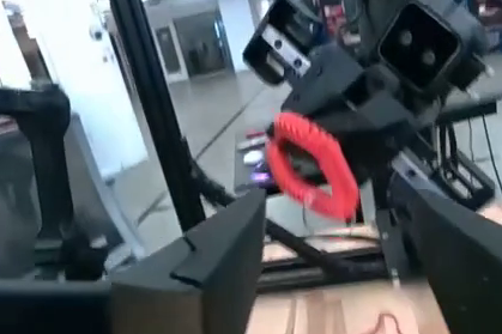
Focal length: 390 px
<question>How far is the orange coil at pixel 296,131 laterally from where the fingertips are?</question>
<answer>left by 0.014 meters</answer>
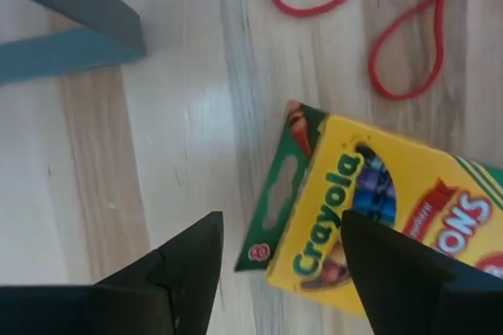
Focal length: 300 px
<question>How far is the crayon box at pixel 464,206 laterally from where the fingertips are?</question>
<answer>right by 0.063 meters</answer>
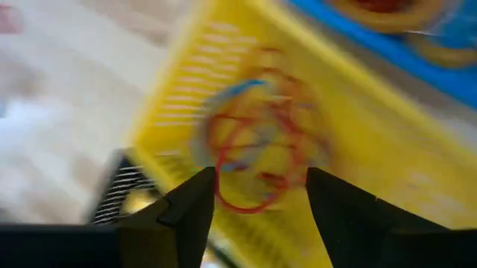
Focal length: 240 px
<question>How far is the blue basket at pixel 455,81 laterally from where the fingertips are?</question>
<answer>right by 0.097 meters</answer>
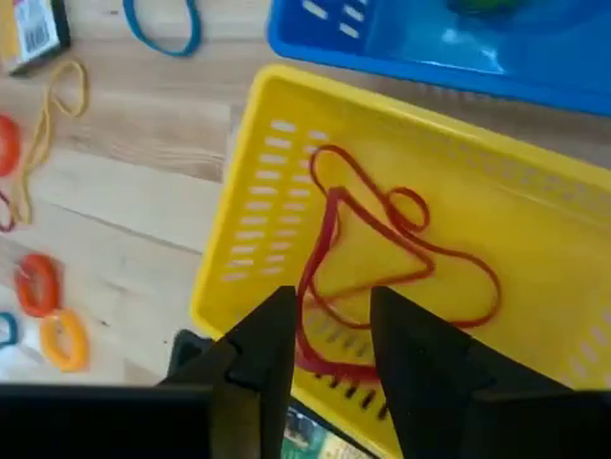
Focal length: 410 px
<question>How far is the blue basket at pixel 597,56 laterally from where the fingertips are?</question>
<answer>right by 0.099 meters</answer>
